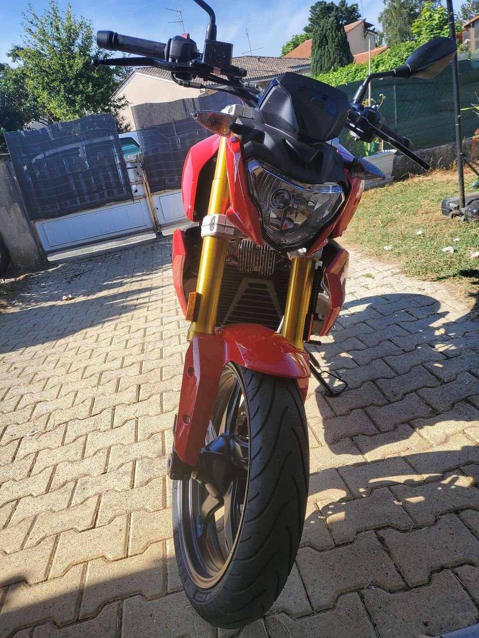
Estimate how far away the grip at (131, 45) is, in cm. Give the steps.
Edge pixels: (96, 37), (164, 53)
Real size: about 15.4 cm
Apparent size = sqrt((164 - 96)^2 + (53 - 37)^2) = 70 px
Focal length: about 480 px
Depth = focal length * real size / apparent size = 480 * 15.4 / 70 = 105.6 cm
